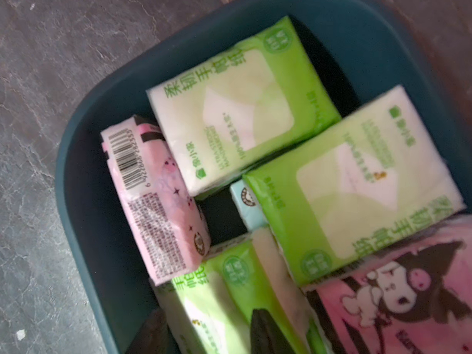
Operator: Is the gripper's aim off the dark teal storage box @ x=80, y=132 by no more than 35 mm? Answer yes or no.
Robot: No
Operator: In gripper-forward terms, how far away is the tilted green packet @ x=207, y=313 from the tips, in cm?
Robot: Roughly 2.3 cm.
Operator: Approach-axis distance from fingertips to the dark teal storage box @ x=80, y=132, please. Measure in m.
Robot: Around 0.054 m forward.
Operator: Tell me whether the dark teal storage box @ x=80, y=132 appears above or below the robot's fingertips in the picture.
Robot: In the picture, the dark teal storage box @ x=80, y=132 is above the robot's fingertips.
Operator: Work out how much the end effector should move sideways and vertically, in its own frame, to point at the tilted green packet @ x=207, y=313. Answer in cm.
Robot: It's 0.1 cm right and 2.3 cm down in the gripper's frame.
